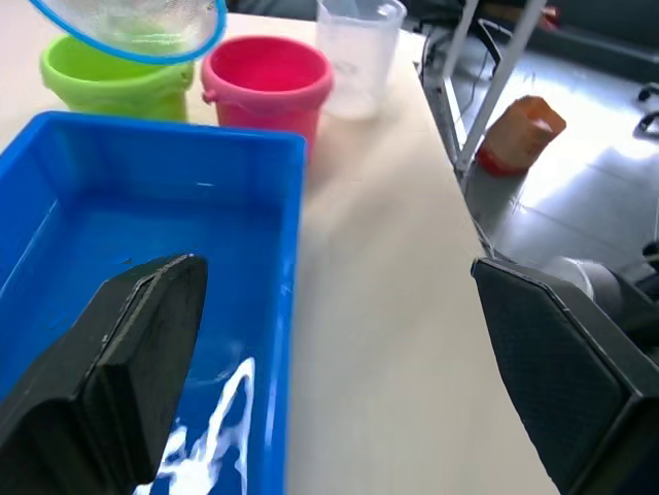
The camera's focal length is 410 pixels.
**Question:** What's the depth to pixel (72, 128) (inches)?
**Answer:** Approx. 11.2in

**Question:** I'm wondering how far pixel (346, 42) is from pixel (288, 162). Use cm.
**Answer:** Approx. 18.2cm

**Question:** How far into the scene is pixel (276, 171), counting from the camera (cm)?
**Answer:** Approx. 30.7cm

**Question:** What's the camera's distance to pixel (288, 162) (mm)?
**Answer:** Approx. 300mm

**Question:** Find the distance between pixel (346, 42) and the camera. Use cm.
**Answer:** Approx. 40.4cm

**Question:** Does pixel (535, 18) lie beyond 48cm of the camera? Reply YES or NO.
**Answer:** YES

